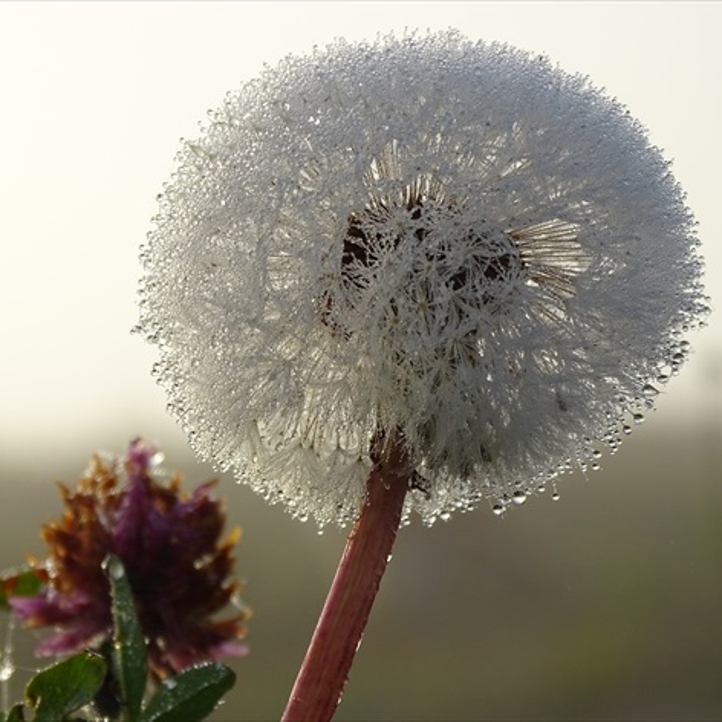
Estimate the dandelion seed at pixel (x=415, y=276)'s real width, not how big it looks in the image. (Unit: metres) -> ~0.046m
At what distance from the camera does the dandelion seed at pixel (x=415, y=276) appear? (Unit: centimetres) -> ~15.7cm
